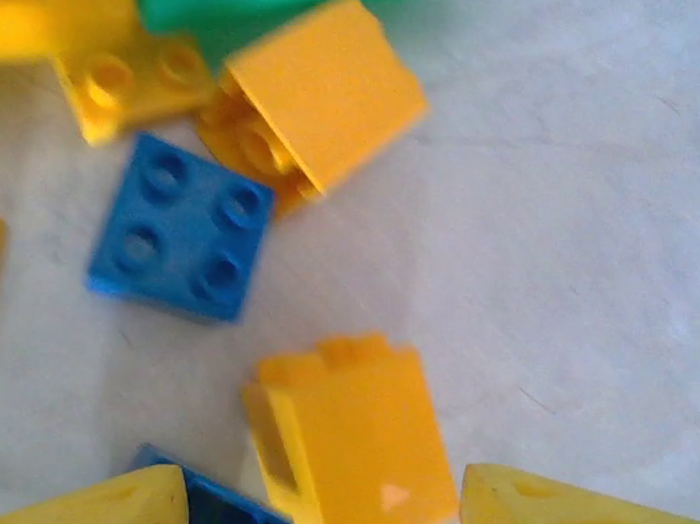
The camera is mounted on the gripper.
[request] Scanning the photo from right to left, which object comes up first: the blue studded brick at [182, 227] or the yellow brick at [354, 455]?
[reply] The yellow brick
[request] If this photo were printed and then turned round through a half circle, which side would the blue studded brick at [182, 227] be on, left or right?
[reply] Right
